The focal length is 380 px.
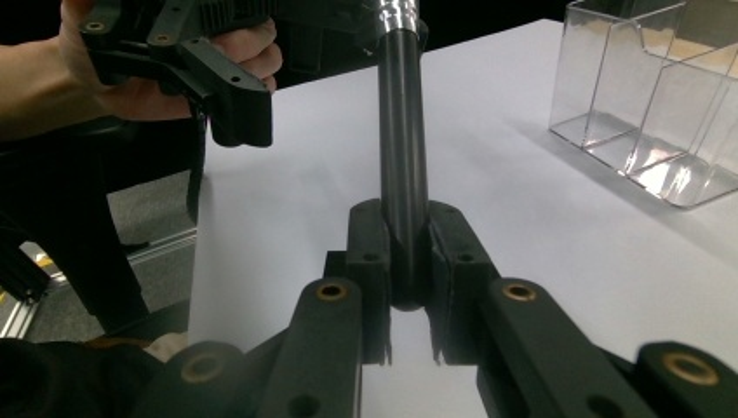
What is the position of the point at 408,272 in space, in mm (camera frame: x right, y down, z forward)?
(10, 16, 92)

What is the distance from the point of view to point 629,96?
240 mm

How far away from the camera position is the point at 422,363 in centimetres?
19.0

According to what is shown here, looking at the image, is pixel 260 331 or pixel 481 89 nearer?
pixel 260 331

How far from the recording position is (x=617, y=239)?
0.23 m

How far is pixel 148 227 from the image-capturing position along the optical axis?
1.56 metres

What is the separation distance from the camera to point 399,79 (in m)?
0.12

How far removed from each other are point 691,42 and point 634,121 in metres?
0.06

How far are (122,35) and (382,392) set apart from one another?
0.678 ft

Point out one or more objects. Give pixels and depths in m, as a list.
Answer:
- thick brush (401, 148): 0.101 m

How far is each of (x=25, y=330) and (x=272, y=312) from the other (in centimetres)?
151.5

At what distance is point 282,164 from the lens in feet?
1.18

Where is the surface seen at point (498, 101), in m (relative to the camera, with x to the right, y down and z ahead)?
(0.131, -0.107, 0.379)

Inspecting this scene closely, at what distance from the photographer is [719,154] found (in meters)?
0.21

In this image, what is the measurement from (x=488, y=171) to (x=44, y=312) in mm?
1639

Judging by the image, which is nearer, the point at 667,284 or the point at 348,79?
the point at 667,284

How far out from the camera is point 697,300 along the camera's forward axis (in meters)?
0.19

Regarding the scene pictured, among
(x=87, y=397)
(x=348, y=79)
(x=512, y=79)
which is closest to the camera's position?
(x=87, y=397)
